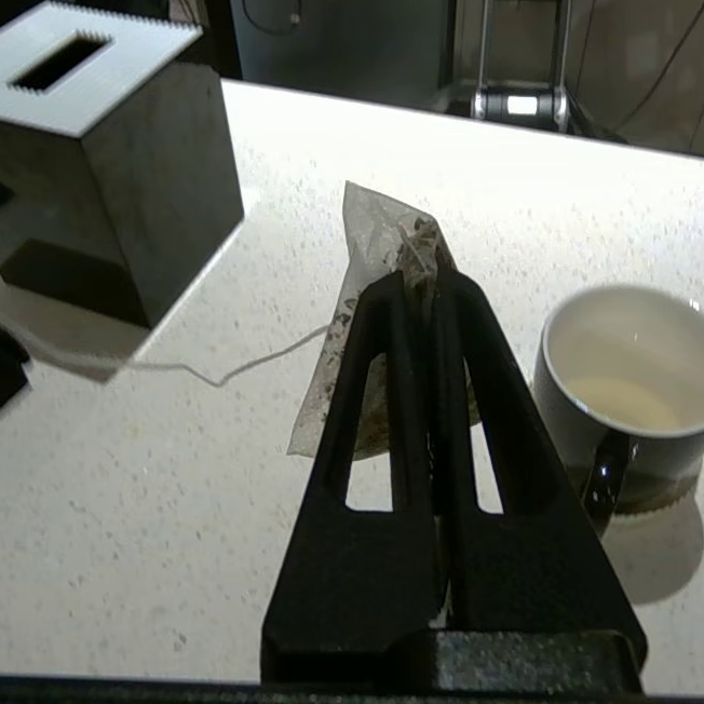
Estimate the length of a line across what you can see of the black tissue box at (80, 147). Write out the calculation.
Physical size ≈ 22.9 cm
Opposite edges: (28, 11), (152, 334)
Apparent size = √((152 - 28)² + (334 - 11)²) = 346 px
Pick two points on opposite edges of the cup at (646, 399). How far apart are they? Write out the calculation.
Physical size ≈ 12.0 cm
Opposite edges: (596, 286), (688, 492)
Apparent size = √((688 - 596)² + (492 - 286)²) = 226 px
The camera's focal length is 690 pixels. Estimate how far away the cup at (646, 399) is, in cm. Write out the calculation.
Distance = focal length · physical size / apparent size = 690 · 12.0 / 226 = 36.6 cm
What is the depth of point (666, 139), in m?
1.653
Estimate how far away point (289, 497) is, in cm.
38.5
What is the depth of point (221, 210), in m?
0.504
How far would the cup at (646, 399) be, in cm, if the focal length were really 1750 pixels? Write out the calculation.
Distance = focal length · physical size / apparent size = 1750 · 12.0 / 226 = 92.9 cm
